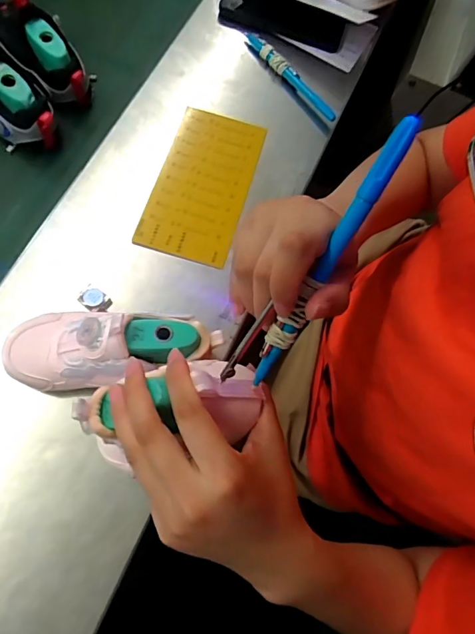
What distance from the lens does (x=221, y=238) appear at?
47.5 centimetres

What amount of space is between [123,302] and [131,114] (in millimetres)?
235

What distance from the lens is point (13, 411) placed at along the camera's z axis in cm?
40.1

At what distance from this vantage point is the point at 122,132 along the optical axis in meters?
0.508

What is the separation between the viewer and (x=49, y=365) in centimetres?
37.5

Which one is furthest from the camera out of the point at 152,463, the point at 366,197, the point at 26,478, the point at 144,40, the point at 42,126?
the point at 144,40

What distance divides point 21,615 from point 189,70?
23.69 inches

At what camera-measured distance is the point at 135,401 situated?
0.810 ft

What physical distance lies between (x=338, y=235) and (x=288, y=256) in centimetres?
3.0

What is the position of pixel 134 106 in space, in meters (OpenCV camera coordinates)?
(-0.122, -0.250, 0.519)

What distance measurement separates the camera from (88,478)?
390 mm

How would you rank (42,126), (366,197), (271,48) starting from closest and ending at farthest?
(366,197), (42,126), (271,48)

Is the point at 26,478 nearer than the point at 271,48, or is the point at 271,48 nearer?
the point at 26,478

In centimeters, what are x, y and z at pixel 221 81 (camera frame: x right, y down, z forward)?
(-2.0, -29.7, 55.1)

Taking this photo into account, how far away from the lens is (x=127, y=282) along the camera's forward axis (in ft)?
1.491

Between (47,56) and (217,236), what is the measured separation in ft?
0.885

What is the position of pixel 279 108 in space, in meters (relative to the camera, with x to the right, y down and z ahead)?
(0.052, -0.259, 0.542)

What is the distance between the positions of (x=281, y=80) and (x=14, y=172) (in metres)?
0.345

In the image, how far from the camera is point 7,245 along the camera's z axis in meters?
0.471

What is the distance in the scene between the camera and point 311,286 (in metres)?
0.234

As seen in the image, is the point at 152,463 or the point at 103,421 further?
the point at 103,421

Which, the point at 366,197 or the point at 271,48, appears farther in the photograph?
the point at 271,48

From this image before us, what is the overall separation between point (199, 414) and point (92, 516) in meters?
0.217
